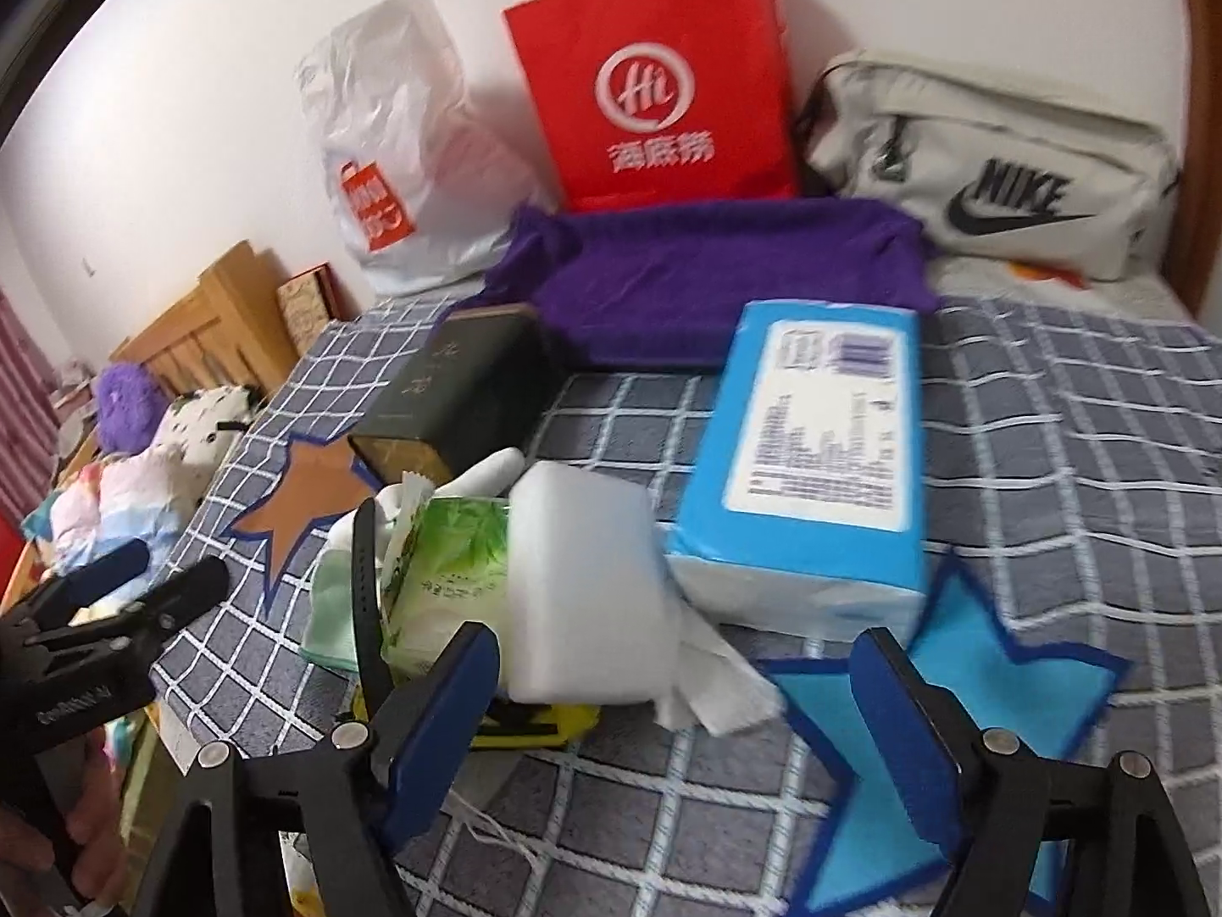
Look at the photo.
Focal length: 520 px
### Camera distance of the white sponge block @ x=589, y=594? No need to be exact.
Estimated at 17 centimetres.

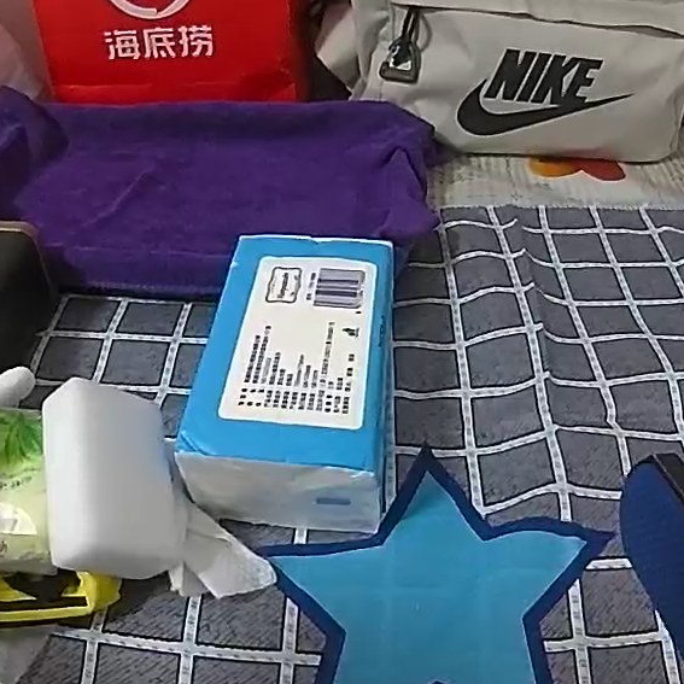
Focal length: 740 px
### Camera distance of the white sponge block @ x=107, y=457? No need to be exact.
Estimated at 30 centimetres.

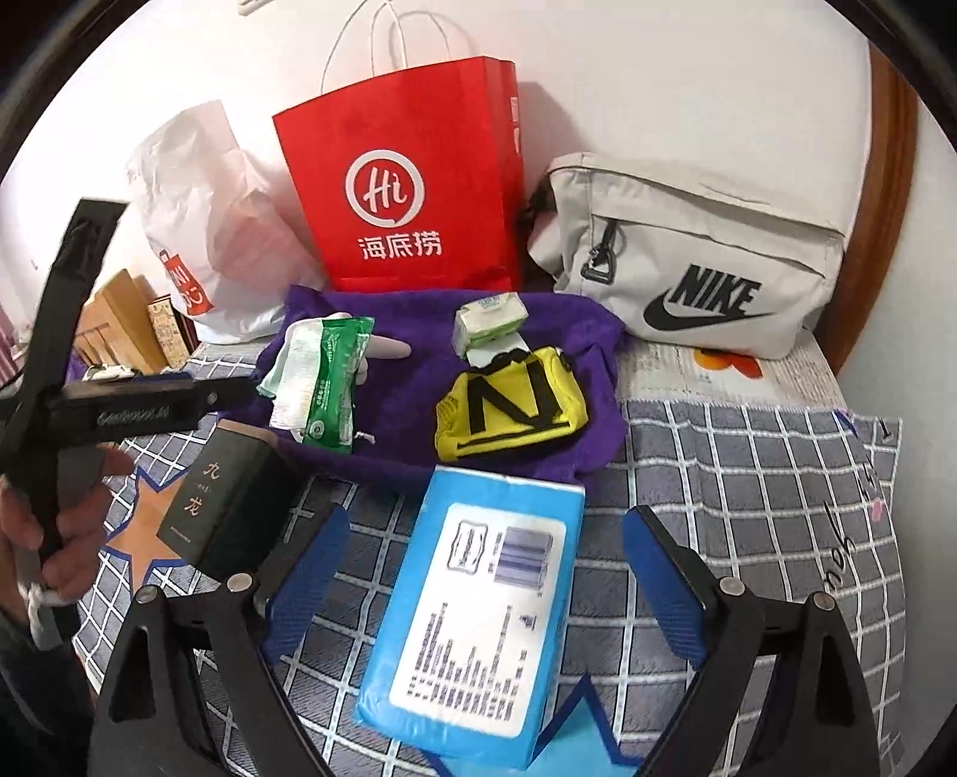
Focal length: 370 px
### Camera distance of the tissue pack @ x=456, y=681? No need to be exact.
Estimated at 14 centimetres.

